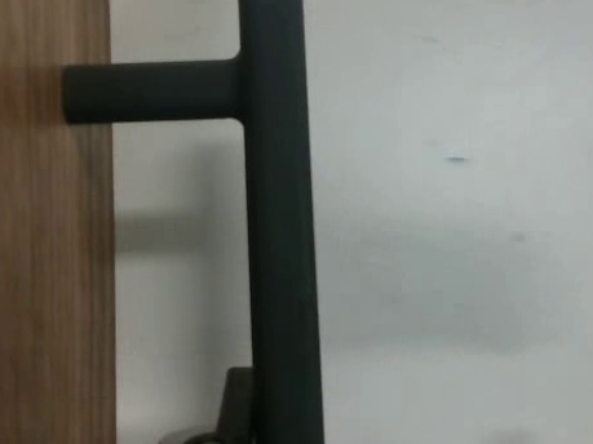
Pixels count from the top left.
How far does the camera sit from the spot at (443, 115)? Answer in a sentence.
The spot at (443, 115) has a depth from the camera of 25.6 cm.
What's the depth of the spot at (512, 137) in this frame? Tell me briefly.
The scene depth at the spot at (512, 137) is 25.5 cm.
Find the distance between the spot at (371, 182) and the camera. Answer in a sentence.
The camera is separated from the spot at (371, 182) by 25.3 cm.
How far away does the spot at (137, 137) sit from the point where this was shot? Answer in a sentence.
The spot at (137, 137) has a depth from the camera of 25.8 cm.
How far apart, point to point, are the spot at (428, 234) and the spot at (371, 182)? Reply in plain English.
Straight-line distance, the spot at (428, 234) to the spot at (371, 182): 2.5 cm.
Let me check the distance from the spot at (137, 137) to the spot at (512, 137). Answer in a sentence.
The vector from the spot at (137, 137) to the spot at (512, 137) has a length of 12.2 cm.
